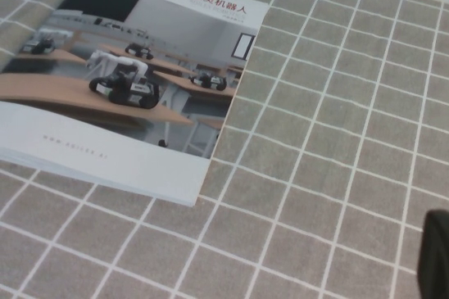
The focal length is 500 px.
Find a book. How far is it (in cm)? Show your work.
Location: (117, 93)
Opposite edges: (22, 46), (228, 111)
Size in pixels = sqrt((228 - 22)**2 + (111 - 46)**2) = 216 px
Real size ~ 21.5 cm
Distance = focal length * real size / size in pixels = 500 * 21.5 / 216 = 49.8 cm
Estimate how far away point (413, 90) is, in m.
0.513
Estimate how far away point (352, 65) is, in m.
0.529
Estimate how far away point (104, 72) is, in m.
0.478
